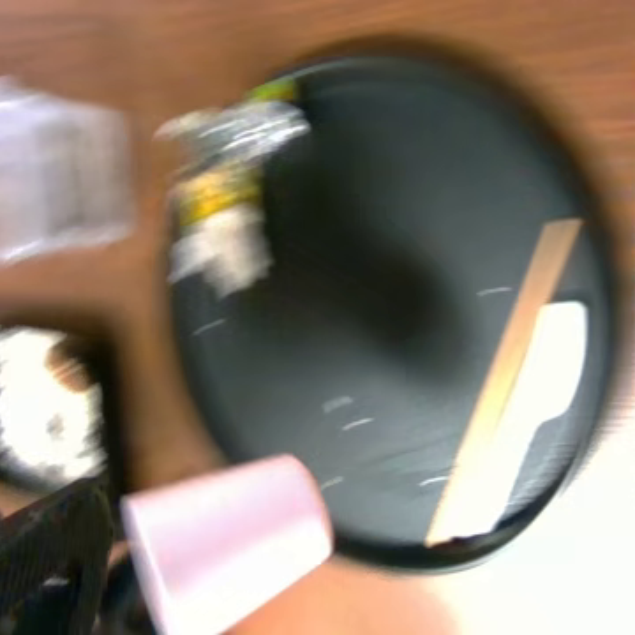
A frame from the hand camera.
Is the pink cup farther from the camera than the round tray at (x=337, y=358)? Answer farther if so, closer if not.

closer

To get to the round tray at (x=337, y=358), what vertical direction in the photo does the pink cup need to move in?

up

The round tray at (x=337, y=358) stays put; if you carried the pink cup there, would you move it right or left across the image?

right

